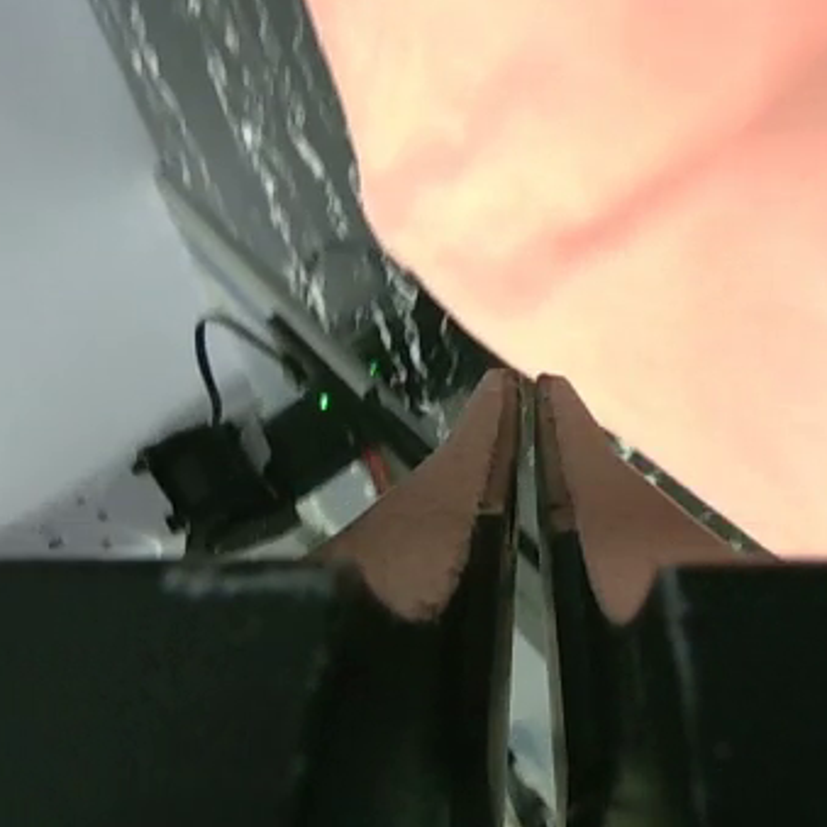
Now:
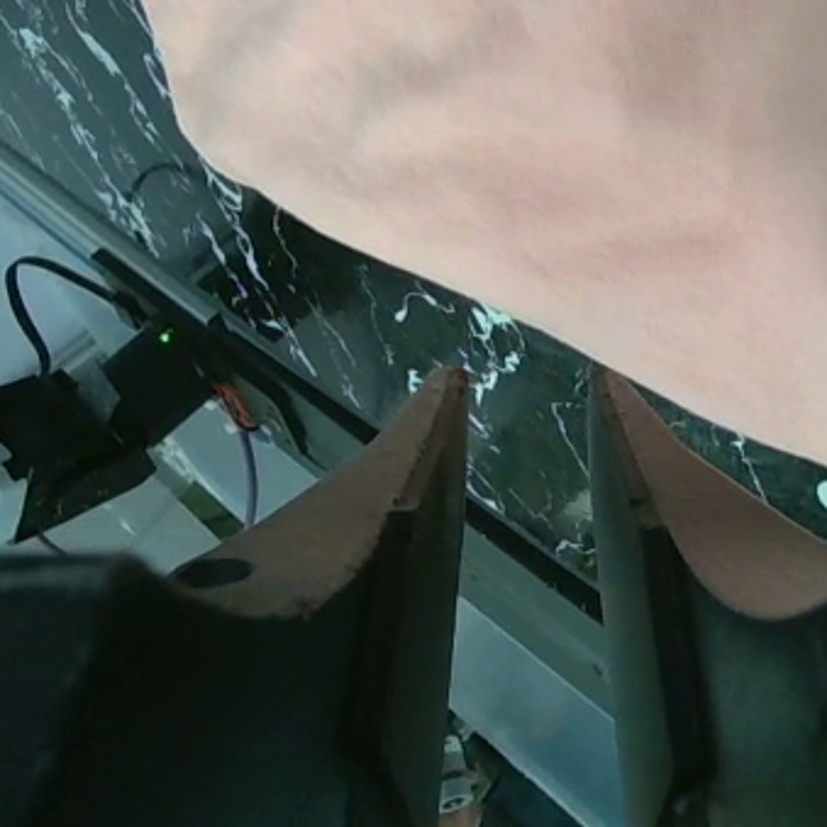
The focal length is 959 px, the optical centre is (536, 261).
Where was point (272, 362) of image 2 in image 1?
[417, 439]
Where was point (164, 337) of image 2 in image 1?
[323, 403]
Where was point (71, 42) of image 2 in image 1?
[285, 146]
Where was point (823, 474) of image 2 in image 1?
out of view
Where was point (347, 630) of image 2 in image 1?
on the gripper
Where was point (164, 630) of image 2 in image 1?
on the gripper
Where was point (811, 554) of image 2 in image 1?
on the gripper
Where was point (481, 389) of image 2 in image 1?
hidden
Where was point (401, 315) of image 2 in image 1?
hidden
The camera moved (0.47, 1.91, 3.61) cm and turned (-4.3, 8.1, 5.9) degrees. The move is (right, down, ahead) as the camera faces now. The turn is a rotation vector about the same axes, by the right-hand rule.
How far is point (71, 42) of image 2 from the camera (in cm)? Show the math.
In image 1: (285, 146)
Lens distortion: small
Corrected for the turn = (285, 146) rotated by (4.3, -8.1, -5.9) degrees = (115, 100)
Parallax in y = 100 - 42 = 58 px
Pixels from centre = 100 - 261 = -161 px
Depth = (focal length × move down - pixels from centre × move ahead) / parallax = (959 × 1.91 - (-161) × 3.61) / 58 = (1831.69 - (-581.21)) / 58 = 2412.9 / 58 = 41.6 cm
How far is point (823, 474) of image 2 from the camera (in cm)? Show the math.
In image 1: out of view, so can't triangulate
Depth by eye ≈ 24.7 cm
